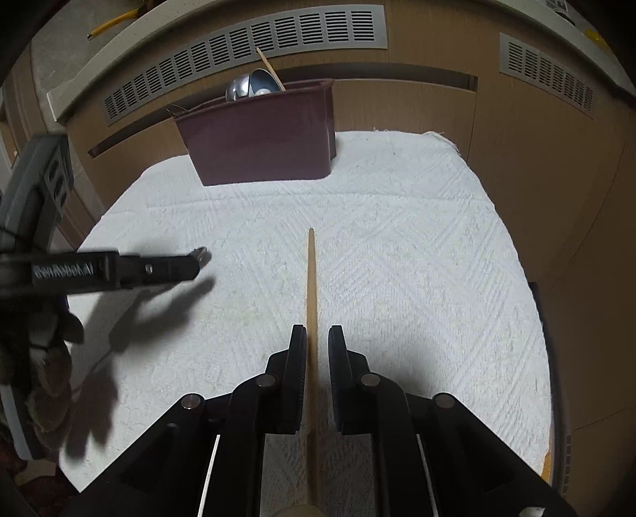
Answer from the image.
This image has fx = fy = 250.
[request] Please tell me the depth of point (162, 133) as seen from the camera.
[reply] Its depth is about 0.373m.
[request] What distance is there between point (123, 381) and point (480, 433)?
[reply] Best guess: 0.216m.
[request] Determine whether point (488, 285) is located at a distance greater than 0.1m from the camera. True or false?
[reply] True
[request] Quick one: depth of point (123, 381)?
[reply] Roughly 0.129m.
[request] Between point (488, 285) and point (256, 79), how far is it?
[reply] Close to 0.327m.
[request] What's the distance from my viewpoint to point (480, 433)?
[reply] Roughly 0.047m from the viewpoint.
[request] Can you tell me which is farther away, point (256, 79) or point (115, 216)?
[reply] The more distant is point (115, 216).
